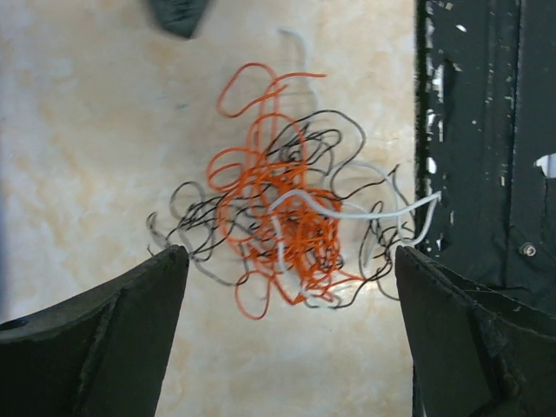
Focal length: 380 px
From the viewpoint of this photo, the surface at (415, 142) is 26.9 centimeters away.
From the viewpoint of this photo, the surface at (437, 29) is 25.2 centimeters away.
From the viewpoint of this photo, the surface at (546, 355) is 6.0 centimeters away.
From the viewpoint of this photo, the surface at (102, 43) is 25.9 centimeters away.
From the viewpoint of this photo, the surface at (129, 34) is 25.8 centimeters away.
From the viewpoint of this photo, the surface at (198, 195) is 27.9 centimeters away.
